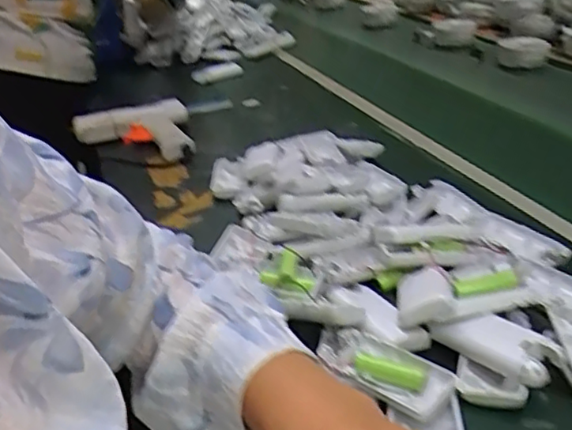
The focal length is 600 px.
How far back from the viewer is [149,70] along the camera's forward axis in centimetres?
116.2

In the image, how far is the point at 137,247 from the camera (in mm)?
345

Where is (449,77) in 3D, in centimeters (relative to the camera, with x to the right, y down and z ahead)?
(27.6, -23.0, 101.5)

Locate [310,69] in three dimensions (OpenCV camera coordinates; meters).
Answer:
(0.044, -0.265, 1.099)

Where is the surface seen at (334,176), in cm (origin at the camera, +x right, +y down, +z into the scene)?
(5.3, -4.1, 65.4)

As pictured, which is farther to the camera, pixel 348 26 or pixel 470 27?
pixel 348 26

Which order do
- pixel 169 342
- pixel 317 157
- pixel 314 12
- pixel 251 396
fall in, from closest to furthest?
1. pixel 251 396
2. pixel 169 342
3. pixel 317 157
4. pixel 314 12

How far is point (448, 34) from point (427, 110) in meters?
0.141

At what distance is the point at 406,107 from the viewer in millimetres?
1212

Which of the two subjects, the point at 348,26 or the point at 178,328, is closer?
the point at 178,328

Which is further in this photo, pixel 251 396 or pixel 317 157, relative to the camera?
pixel 317 157

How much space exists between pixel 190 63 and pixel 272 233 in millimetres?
692

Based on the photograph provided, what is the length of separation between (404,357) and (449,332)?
4.9cm

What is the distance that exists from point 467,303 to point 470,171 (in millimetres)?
288

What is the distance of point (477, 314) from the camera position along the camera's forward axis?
46.4 cm

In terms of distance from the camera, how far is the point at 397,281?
52.9 cm

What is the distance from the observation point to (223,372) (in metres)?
0.316

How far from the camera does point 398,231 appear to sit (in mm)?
542

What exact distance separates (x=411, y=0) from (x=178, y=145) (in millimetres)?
758

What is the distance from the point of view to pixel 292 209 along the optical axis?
0.611m

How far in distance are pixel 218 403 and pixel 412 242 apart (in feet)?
0.885

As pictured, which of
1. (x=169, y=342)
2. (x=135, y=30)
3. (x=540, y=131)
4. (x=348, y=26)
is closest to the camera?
(x=169, y=342)

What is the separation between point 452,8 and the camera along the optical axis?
1212mm
